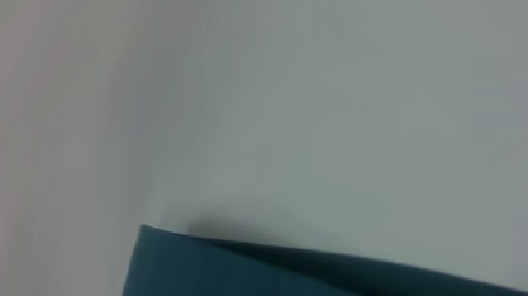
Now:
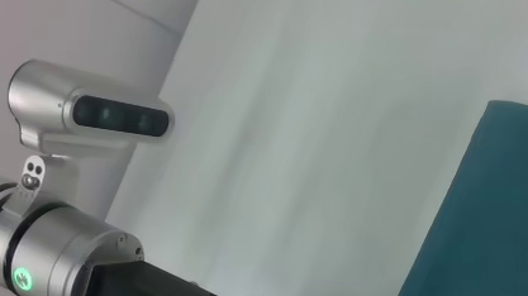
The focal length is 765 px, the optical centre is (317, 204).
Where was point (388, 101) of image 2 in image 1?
[54, 214]
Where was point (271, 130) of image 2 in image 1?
out of view
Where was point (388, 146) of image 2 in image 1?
[59, 265]
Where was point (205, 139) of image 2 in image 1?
out of view
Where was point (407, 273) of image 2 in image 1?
out of view
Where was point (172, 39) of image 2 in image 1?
out of view
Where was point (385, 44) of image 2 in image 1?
[45, 149]
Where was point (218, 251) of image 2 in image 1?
out of view
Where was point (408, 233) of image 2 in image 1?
out of view
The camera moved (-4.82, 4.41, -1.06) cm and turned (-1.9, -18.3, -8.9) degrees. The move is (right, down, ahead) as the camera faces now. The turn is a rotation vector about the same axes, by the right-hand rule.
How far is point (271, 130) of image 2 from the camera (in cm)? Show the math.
In image 1: out of view, so can't triangulate
Estimated depth ≈ 61.7 cm
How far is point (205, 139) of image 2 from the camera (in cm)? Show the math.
In image 1: out of view, so can't triangulate
Estimated depth ≈ 72.9 cm
